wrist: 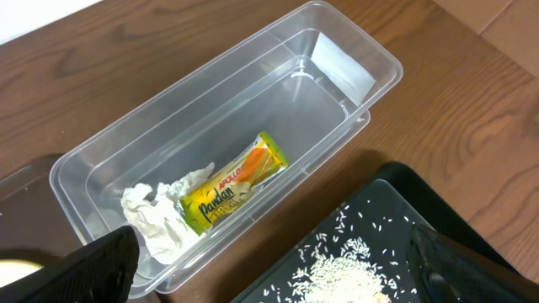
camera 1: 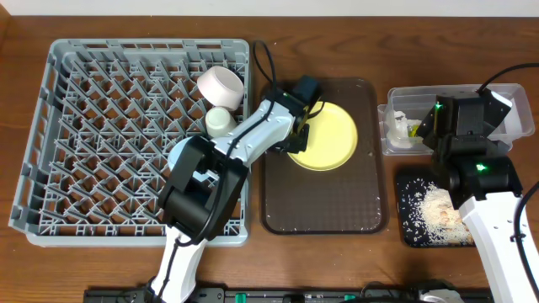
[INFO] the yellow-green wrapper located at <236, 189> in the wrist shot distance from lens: 30.7 centimetres
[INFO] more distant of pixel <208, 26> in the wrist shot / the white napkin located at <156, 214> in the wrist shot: pixel <208, 26> in the wrist shot
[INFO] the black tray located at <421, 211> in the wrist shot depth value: 31.5 centimetres
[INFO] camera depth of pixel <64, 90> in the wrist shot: 36.5 centimetres
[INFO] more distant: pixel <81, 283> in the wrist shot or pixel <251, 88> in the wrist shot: pixel <251, 88> in the wrist shot
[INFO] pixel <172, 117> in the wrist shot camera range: 28.0 centimetres
